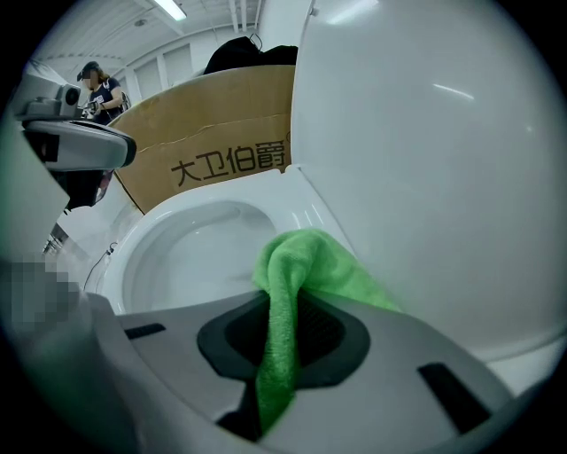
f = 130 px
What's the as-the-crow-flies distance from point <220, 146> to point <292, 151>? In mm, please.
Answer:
Estimated: 200 mm.
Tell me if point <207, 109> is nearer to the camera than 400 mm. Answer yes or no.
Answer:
Yes.
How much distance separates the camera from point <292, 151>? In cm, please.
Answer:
Somewhere near 26.1 cm.
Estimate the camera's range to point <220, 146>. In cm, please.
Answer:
Around 30.6 cm.
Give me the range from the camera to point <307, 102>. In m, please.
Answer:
About 0.157 m.
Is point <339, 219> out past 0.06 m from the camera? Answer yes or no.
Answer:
Yes.
